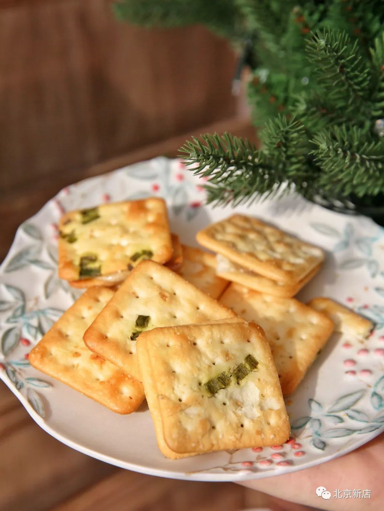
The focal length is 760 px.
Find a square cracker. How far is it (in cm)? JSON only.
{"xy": [150, 303], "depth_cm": 35.4}
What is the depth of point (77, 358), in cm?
35.2
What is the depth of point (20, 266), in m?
0.403
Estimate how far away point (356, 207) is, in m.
0.413
